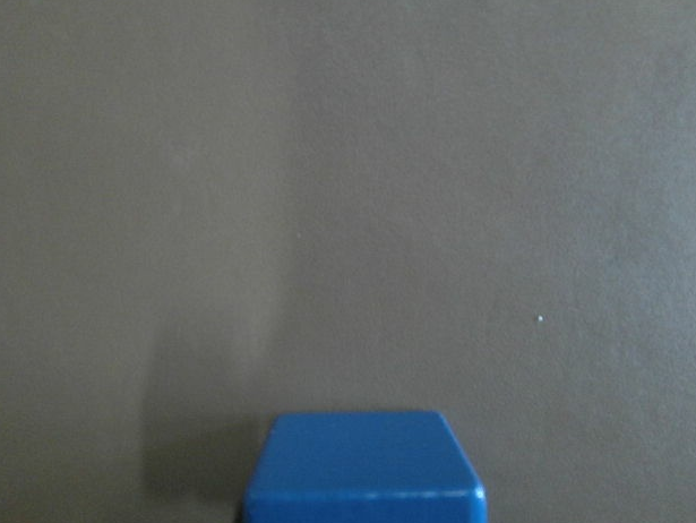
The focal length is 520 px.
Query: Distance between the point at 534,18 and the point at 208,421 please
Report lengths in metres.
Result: 0.154 m.
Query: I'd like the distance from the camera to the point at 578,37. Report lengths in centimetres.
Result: 15.3 cm.
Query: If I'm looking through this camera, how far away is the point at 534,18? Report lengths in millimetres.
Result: 153 mm.
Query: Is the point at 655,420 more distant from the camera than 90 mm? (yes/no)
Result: Yes.
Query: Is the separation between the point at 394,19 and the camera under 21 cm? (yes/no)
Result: Yes.
